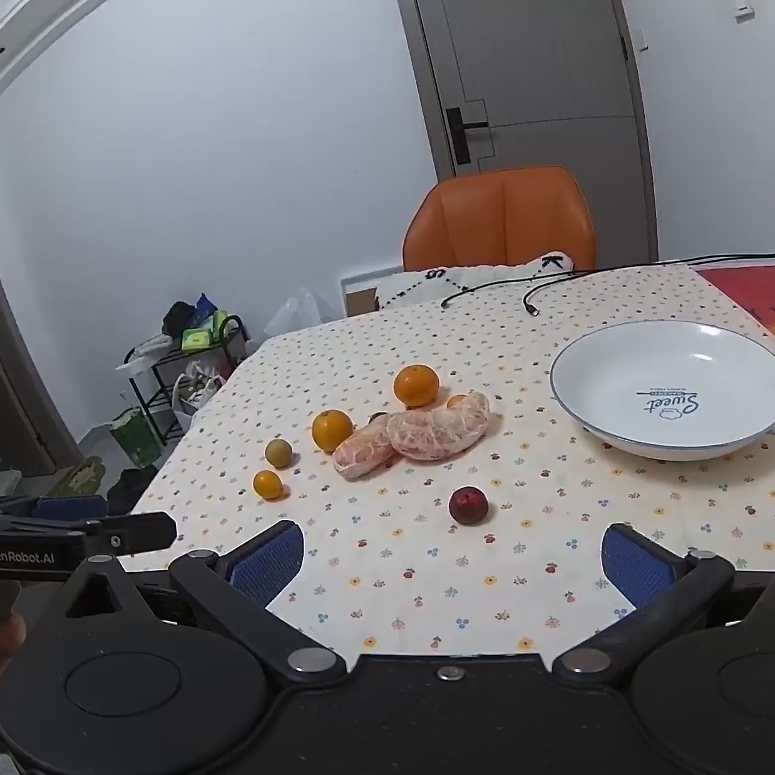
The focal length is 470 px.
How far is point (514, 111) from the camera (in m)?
1.54
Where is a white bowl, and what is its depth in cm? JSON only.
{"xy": [664, 391], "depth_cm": 38.8}
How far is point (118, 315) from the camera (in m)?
1.95
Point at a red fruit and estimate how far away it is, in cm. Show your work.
Location: (466, 504)
Edges: (450, 513), (486, 498)
Size in pixels = √((486 - 450)² + (513 - 498)²) = 39 px
Physical size ≈ 2.6 cm
Depth = focal length · physical size / size in pixels = 470 · 2.6 / 39 = 31.3 cm
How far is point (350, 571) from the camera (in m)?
0.30
